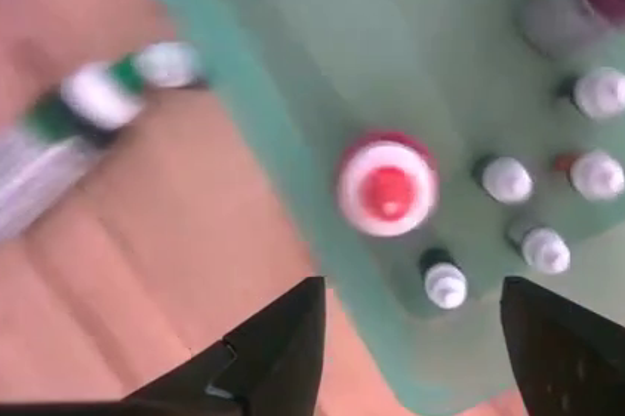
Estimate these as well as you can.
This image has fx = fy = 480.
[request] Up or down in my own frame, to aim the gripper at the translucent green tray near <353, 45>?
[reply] up
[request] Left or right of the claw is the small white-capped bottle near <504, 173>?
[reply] right
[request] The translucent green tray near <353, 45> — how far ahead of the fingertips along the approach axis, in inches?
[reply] 5.6
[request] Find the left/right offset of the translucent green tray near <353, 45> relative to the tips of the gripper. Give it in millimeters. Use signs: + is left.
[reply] 24
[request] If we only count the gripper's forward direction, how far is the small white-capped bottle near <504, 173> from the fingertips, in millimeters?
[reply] 96
